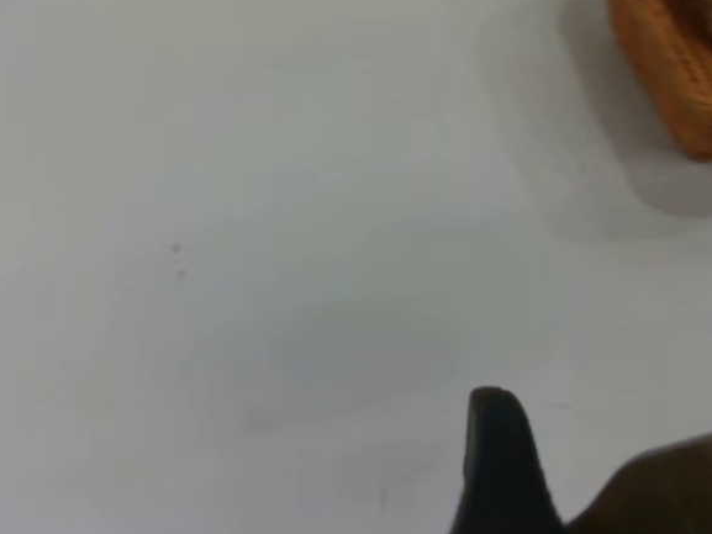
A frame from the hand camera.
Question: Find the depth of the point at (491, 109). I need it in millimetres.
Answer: 525

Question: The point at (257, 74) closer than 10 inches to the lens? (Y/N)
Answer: N

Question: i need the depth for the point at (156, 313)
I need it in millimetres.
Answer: 475

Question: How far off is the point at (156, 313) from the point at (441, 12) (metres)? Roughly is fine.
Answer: 0.30

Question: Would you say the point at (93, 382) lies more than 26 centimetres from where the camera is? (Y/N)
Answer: Y

